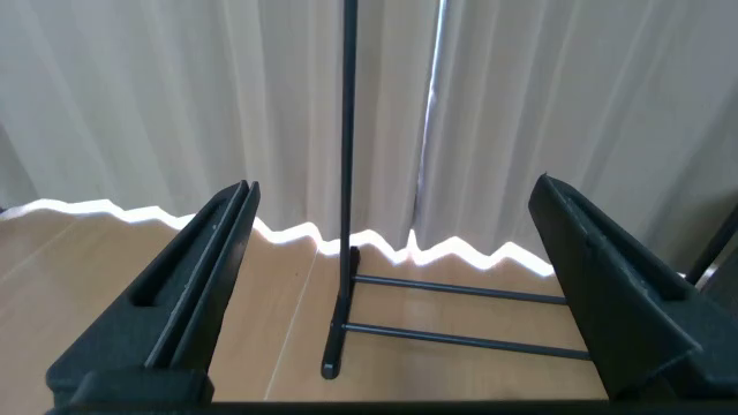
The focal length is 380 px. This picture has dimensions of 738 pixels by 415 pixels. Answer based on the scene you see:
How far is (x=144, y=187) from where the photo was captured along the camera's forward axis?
1165 mm

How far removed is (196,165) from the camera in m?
1.086

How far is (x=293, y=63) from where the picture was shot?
885 mm

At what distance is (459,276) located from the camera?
3.461ft

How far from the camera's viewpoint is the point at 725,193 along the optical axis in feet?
2.912

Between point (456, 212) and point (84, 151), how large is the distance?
1.111m

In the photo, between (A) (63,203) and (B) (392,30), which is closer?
(B) (392,30)

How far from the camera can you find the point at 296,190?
3.589ft

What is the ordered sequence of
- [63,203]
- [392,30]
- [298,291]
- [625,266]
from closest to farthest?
[625,266] < [392,30] < [298,291] < [63,203]

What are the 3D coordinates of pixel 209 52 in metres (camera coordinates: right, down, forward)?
(-0.370, -0.375, 0.894)

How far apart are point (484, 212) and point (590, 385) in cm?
46.6

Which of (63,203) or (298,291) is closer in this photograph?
(298,291)

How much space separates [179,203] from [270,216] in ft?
0.980

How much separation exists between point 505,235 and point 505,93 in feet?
1.341

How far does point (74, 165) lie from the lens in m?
1.151

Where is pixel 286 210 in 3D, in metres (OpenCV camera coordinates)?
(-0.232, 0.005, 1.131)

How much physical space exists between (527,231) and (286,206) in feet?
2.289

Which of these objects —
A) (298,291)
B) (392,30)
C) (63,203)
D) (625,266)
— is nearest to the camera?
(625,266)

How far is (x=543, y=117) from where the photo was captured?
0.864m

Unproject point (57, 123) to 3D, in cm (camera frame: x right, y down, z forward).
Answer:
(-87.7, -24.3, 106.4)

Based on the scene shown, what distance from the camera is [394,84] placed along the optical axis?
88.6 centimetres

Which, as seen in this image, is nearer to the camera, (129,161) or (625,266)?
(625,266)

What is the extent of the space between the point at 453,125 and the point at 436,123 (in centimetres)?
4.2
